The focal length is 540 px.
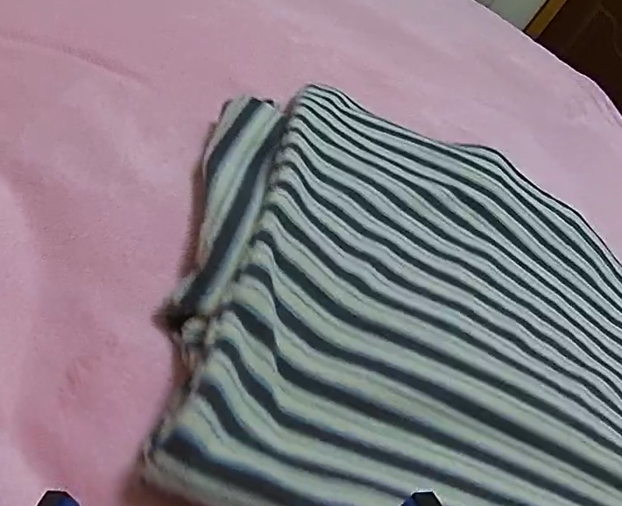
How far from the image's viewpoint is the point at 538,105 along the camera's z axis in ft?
2.619

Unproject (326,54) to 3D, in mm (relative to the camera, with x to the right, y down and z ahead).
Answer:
(18, -180, 466)

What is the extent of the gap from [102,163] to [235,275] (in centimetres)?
8.8

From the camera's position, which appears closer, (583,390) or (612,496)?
(612,496)

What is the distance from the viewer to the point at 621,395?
0.333 metres

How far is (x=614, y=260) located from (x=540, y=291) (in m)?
0.156

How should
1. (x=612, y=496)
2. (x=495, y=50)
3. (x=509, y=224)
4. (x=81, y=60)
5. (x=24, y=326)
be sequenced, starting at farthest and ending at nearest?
(x=495, y=50) → (x=509, y=224) → (x=81, y=60) → (x=612, y=496) → (x=24, y=326)

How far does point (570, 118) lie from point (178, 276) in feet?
2.980

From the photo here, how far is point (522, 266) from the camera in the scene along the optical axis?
35.2cm

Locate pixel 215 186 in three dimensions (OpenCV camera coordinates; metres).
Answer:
(-0.045, -0.033, 0.259)

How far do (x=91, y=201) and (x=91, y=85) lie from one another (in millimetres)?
99

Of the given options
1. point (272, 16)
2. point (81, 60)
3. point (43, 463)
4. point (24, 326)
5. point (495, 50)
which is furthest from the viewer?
point (495, 50)

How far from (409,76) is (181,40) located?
0.255 meters

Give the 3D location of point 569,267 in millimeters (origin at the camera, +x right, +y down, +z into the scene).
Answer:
(202, 3, 388)

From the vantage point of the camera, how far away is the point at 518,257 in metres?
0.355

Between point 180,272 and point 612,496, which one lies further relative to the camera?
point 612,496

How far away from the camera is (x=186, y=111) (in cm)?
30.4

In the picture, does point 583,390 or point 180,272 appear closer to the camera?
point 180,272

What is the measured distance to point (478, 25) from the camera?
1.026 metres

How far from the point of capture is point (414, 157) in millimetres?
365

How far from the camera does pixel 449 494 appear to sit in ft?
0.672

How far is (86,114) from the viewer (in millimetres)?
264

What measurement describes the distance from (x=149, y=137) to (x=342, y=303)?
0.134 m
